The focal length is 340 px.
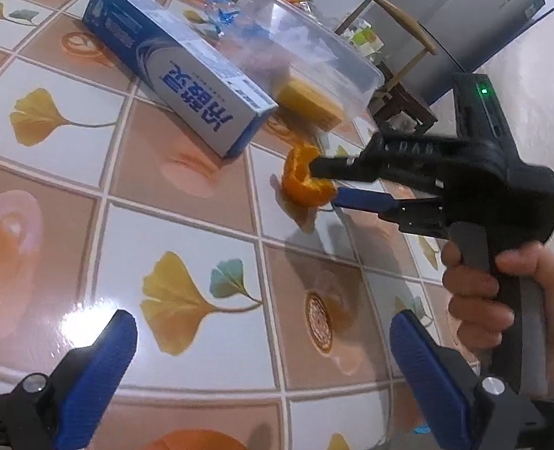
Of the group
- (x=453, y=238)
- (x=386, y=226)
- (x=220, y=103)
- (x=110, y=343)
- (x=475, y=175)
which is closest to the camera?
(x=110, y=343)

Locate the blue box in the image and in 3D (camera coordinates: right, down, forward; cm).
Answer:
[177, 65], at (-7.1, -11.7, 21.8)

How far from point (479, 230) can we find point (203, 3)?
0.49 m

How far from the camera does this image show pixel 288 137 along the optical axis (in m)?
0.32

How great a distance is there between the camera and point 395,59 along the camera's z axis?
5.566 ft

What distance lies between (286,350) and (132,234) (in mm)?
104

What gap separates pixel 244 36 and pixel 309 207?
171 mm

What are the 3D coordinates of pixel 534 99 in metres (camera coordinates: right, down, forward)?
(1.361, -0.652, 1.283)

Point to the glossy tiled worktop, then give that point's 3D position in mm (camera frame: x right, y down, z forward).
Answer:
(41, 163), at (-123, -32, 143)

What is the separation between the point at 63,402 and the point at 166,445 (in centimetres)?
7.0

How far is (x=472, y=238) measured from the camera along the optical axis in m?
0.18

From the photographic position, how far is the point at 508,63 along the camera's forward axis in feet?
4.71

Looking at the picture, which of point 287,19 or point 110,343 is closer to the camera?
point 110,343

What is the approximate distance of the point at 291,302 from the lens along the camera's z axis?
0.20 metres

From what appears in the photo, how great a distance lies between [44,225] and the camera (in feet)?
0.42

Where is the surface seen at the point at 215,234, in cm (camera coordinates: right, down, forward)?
(-3.6, 0.6, 19.6)

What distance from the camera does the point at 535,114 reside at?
1.27 meters

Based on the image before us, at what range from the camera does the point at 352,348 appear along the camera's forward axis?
0.21 meters

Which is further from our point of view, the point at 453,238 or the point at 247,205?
the point at 247,205
